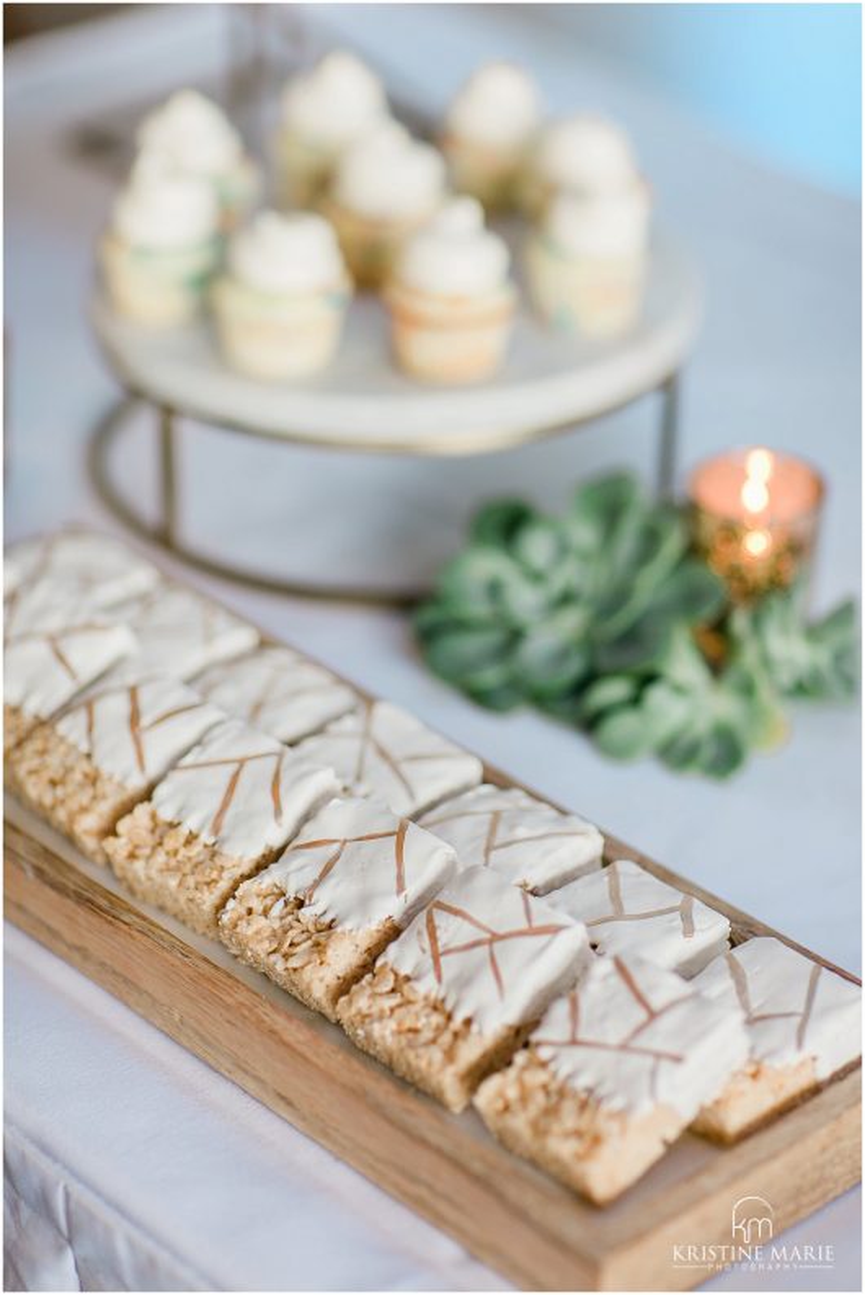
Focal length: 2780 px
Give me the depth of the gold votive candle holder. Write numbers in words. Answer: One hundred eleven centimetres
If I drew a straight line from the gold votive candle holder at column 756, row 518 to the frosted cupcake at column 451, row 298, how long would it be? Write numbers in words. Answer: Fifteen centimetres
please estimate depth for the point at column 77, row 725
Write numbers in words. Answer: Ninety-six centimetres
